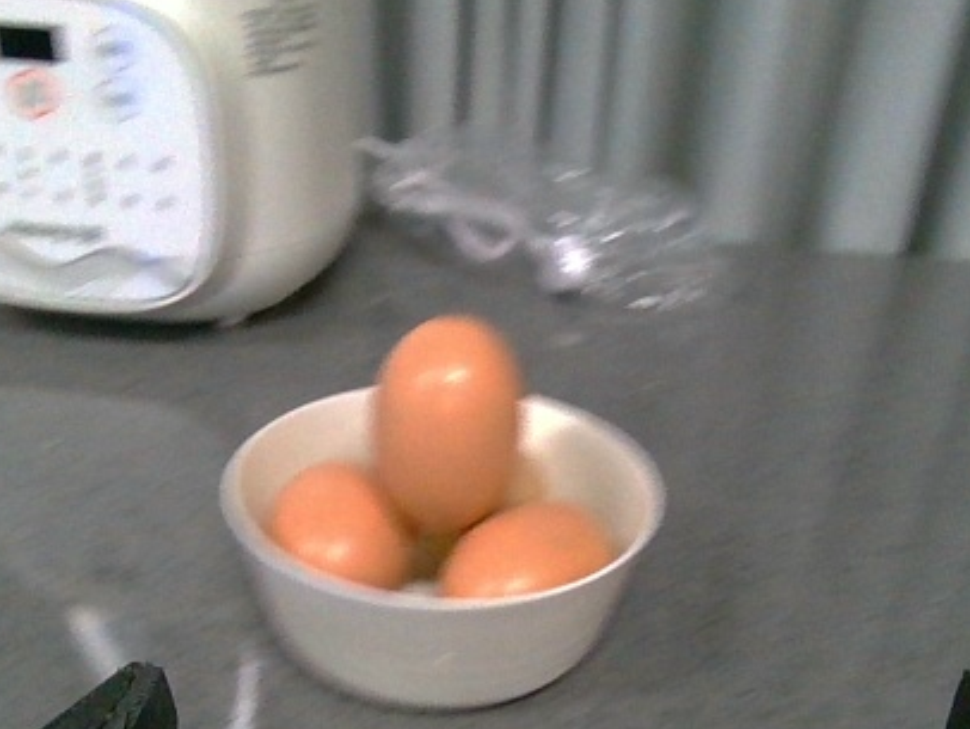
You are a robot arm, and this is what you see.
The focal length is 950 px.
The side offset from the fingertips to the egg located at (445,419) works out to 0.014 m left.
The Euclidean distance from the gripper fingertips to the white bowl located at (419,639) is 0.129 m.
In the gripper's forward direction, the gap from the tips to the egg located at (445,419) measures 0.148 m.
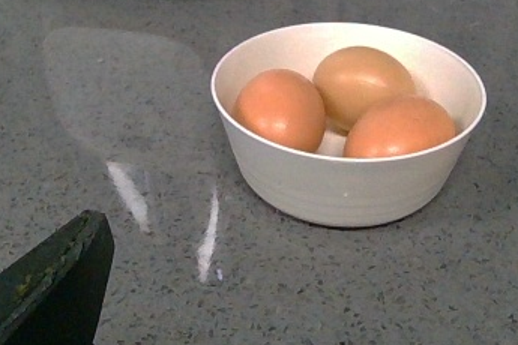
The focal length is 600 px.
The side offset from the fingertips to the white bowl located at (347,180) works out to 0.011 m right.
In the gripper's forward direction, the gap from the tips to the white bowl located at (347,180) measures 0.101 m.
